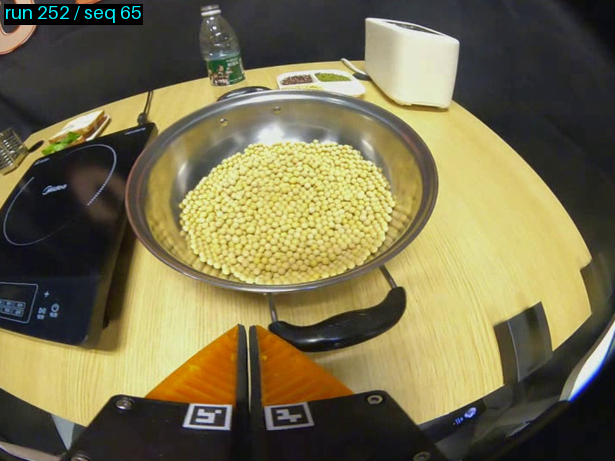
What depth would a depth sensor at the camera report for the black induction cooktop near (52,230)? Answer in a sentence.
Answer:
That's 19.4 centimeters.
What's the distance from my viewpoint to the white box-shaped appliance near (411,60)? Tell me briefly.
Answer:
Estimated at 33.0 centimeters.
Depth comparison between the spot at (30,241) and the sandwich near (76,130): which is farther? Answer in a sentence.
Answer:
The sandwich near (76,130) sits farther back.
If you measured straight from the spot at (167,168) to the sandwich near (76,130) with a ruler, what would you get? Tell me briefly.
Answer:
Around 36.0 centimeters.
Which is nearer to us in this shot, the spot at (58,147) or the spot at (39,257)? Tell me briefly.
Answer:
Going with the spot at (39,257).
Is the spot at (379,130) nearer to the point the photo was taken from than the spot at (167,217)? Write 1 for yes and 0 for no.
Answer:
0
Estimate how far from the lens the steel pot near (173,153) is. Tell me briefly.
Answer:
Depth: 24.4 centimeters.
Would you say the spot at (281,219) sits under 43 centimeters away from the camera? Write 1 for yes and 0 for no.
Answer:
1
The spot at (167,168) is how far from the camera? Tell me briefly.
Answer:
Approximately 23.7 centimeters.
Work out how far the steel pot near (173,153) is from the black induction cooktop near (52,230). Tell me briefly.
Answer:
About 16.4 centimeters, straight-line.
